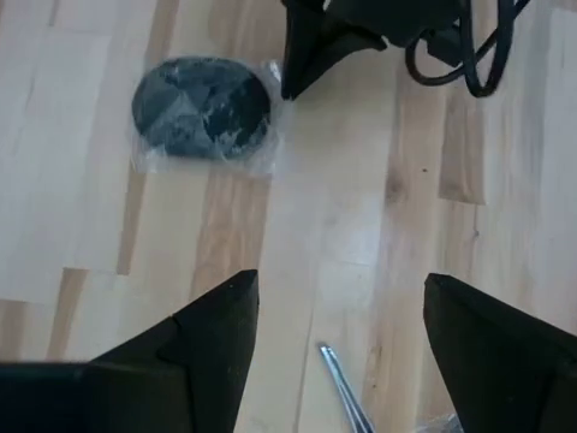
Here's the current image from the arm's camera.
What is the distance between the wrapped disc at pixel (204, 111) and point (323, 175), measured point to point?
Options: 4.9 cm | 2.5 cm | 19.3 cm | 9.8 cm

9.8 cm

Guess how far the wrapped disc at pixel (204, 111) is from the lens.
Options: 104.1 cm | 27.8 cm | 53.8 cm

27.8 cm

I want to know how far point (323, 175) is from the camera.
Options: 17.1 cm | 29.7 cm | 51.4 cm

29.7 cm

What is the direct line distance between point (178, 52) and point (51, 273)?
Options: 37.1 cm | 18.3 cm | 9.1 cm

18.3 cm

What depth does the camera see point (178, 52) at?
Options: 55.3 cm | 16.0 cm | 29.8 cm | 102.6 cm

29.8 cm

